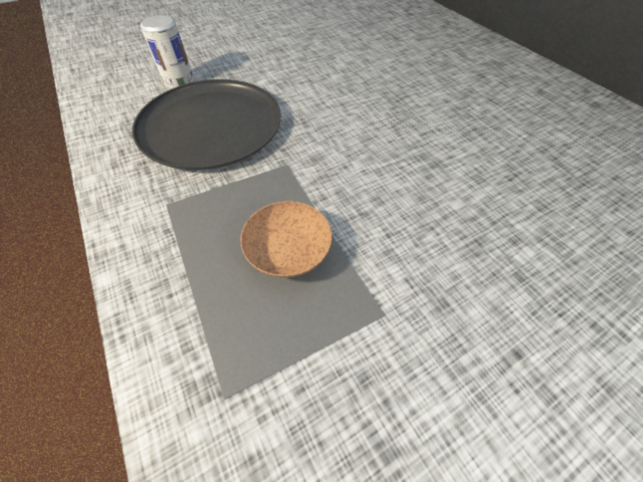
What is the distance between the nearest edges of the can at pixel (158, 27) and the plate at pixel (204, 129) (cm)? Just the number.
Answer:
2
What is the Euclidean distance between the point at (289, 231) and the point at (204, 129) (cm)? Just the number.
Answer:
31
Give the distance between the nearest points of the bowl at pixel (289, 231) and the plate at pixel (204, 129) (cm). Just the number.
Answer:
13
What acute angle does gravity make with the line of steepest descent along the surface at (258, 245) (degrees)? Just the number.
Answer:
59
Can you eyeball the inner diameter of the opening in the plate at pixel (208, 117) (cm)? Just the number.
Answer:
27
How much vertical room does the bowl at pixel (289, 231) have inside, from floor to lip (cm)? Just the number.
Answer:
3
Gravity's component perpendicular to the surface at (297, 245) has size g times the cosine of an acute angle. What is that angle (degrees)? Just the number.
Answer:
0
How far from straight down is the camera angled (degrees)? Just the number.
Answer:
34
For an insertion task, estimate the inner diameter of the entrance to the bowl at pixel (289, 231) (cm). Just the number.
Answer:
12
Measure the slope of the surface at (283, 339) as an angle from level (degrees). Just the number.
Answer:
0
